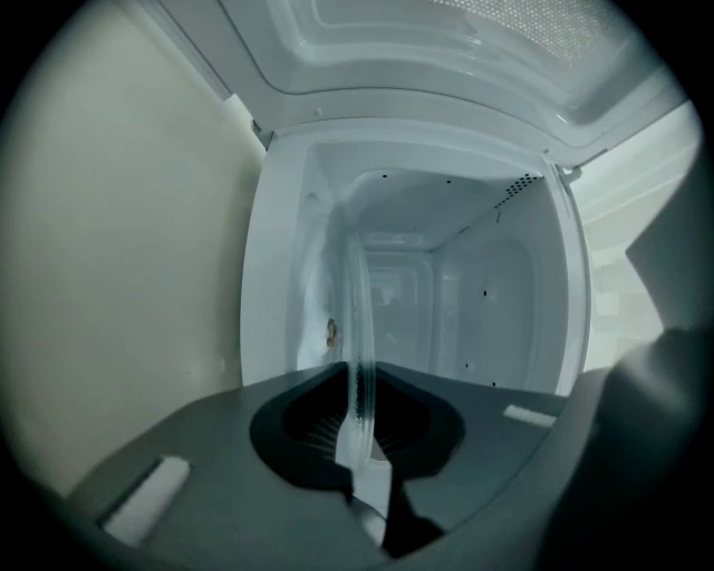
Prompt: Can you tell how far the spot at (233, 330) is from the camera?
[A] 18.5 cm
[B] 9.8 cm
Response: B

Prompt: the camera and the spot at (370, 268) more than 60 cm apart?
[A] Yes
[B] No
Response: B

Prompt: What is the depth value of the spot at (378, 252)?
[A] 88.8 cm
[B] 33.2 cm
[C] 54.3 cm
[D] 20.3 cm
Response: B

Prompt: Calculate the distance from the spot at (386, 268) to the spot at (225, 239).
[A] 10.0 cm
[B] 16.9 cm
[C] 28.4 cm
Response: C

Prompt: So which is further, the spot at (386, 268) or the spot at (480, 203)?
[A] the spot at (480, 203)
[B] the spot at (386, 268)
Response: B

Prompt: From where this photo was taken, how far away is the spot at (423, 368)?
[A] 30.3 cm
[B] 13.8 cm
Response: A

